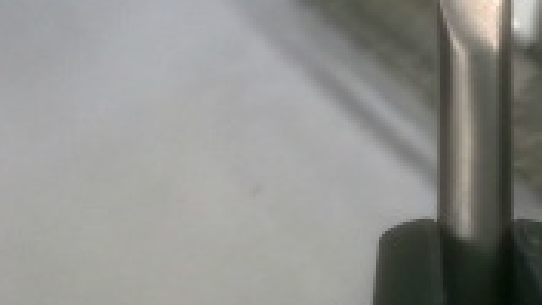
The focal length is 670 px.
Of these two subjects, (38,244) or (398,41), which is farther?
(38,244)

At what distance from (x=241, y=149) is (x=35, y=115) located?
0.090m

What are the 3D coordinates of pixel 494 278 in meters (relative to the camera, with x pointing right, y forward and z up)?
(0.031, 0.089, -0.017)

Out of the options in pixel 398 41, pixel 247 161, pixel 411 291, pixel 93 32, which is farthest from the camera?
pixel 93 32

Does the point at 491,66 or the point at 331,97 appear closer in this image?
the point at 491,66

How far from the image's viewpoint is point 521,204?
0.221 metres

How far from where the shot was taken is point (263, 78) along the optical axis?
0.275 metres

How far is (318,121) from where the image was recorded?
26.0 cm

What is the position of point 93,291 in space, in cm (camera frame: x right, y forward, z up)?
(-6.2, 25.5, -5.0)

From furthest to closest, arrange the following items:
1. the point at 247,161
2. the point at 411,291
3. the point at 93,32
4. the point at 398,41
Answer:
the point at 93,32
the point at 247,161
the point at 398,41
the point at 411,291

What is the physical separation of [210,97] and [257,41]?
0.030 m

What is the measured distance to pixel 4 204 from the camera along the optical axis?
28.3cm

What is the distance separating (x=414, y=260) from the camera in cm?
8.7

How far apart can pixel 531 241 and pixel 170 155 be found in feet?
0.650

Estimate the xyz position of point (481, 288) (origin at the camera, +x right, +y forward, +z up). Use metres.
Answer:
(0.029, 0.089, -0.019)

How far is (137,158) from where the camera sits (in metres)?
0.275

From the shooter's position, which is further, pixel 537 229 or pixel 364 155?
pixel 364 155

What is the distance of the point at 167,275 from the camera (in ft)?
0.816

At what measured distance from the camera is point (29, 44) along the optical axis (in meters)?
0.316

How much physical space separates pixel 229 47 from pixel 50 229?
9.8cm

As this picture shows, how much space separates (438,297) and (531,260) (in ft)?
0.049

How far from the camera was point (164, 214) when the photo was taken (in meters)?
0.261

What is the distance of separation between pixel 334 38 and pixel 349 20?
2.1 centimetres
